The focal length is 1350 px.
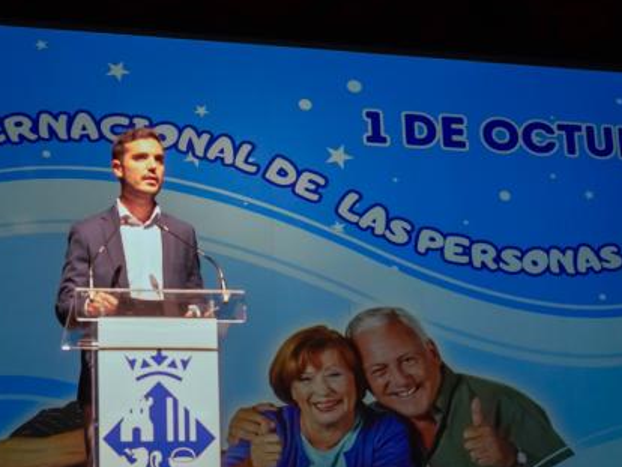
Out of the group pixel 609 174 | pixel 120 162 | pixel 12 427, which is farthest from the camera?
pixel 609 174

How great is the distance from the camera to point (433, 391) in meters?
5.14

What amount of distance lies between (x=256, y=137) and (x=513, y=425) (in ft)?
4.88

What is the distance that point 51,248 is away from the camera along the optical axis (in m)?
4.85

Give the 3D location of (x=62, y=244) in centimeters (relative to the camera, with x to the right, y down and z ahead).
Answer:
(-90, 4, 489)

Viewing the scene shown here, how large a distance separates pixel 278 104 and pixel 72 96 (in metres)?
0.79

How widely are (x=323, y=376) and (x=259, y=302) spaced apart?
1.20 ft

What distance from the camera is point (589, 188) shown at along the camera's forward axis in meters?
5.51

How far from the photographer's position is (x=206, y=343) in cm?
287

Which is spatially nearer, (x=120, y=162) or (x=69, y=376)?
(x=120, y=162)

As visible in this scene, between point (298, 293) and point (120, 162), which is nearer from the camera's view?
point (120, 162)

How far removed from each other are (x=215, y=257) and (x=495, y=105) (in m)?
1.33

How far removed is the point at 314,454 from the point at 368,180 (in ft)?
3.53

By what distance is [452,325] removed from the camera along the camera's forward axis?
17.1 ft

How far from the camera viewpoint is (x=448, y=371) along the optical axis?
5.17 m

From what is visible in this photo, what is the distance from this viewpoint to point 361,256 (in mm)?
5169

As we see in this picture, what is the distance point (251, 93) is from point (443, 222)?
2.96 ft

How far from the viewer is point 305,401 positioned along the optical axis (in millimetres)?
4992

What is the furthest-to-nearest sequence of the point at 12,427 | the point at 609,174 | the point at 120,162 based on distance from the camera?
the point at 609,174 > the point at 12,427 > the point at 120,162

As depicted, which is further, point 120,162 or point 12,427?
point 12,427

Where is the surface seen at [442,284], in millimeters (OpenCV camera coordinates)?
(510, 198, 5238)

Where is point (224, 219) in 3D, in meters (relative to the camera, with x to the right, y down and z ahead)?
(-0.32, -0.05, 5.06)

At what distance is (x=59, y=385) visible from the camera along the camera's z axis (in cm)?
477
